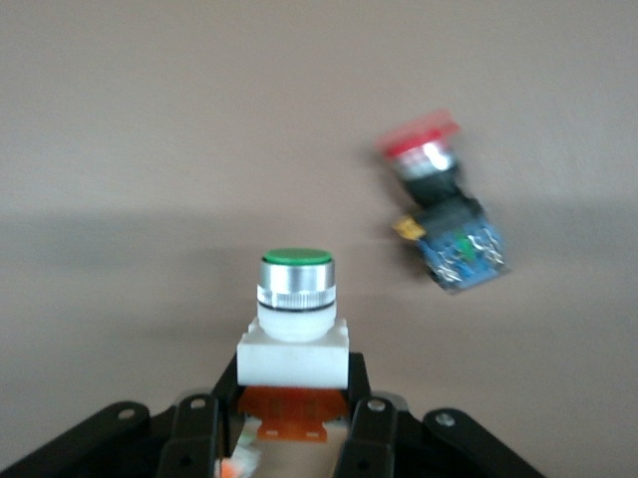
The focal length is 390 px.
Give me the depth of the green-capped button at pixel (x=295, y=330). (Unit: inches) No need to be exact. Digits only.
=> 5
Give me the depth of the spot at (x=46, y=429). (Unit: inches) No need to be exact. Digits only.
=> 9
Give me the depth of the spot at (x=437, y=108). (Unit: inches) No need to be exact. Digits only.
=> 8
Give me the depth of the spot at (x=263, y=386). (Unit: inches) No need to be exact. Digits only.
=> 5
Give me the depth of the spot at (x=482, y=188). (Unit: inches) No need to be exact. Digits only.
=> 8
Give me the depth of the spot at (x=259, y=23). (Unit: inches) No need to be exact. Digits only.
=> 8
